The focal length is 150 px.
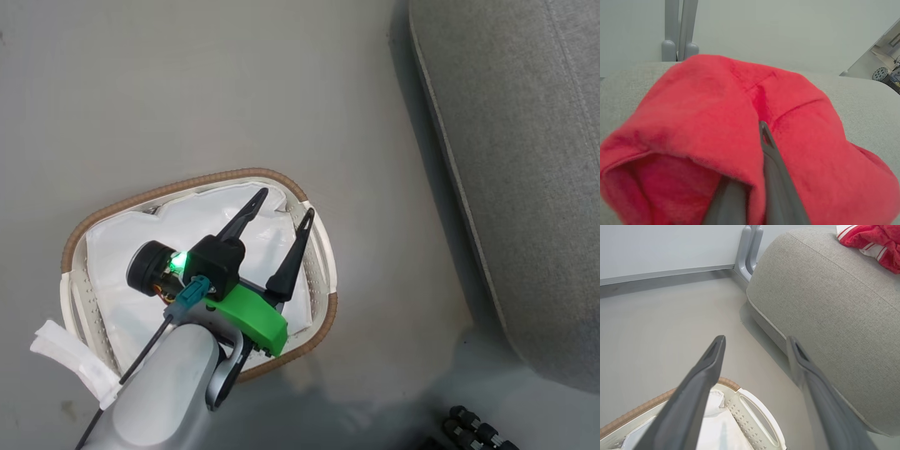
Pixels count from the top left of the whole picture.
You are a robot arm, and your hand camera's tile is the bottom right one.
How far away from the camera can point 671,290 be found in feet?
1.854

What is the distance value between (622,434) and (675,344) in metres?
0.270

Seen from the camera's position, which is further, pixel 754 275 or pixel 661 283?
pixel 661 283

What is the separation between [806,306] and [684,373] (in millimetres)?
350

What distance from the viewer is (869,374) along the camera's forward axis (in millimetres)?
308

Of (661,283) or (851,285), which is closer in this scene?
(851,285)

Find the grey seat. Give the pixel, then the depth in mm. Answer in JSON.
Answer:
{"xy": [848, 319], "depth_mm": 302}

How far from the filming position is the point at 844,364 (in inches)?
13.33

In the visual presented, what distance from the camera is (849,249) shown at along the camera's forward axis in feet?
1.085

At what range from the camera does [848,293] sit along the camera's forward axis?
0.971ft

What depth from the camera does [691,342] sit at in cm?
46.5

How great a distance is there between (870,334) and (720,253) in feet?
1.856

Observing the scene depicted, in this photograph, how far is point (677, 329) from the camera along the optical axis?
47.6 cm

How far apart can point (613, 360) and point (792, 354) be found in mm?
454

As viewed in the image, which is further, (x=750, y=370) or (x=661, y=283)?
(x=661, y=283)

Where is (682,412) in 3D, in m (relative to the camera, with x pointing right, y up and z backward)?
(-0.026, -0.029, -0.060)

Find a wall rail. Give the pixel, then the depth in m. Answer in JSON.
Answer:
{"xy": [645, 276], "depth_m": 0.477}

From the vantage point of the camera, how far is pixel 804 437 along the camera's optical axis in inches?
15.95

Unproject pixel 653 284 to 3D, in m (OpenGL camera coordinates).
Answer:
(-0.357, 0.198, -0.557)
